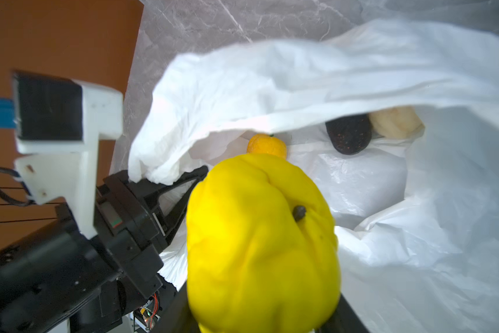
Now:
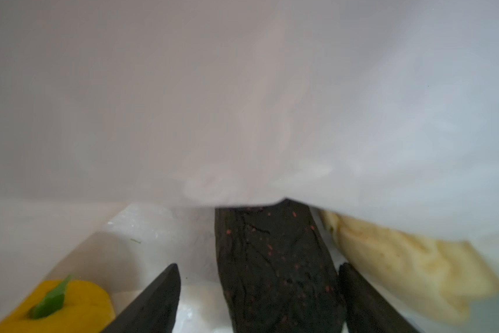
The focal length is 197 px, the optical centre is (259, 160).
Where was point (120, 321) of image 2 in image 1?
on the gripper
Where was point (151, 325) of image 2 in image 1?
on the gripper
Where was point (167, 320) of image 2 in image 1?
on the gripper
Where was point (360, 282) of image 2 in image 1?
on the gripper
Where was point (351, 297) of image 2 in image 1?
on the gripper
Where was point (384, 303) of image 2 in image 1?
on the gripper
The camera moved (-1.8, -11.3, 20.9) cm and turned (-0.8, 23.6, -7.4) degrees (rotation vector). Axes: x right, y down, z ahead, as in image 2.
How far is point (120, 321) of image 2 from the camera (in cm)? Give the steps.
Match in image 1: it moves with the camera, so can't triangulate
Estimated depth ≈ 6.2 cm
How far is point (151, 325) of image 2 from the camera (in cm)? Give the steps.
Match in image 1: it moves with the camera, so can't triangulate
Estimated depth ≈ 7.3 cm
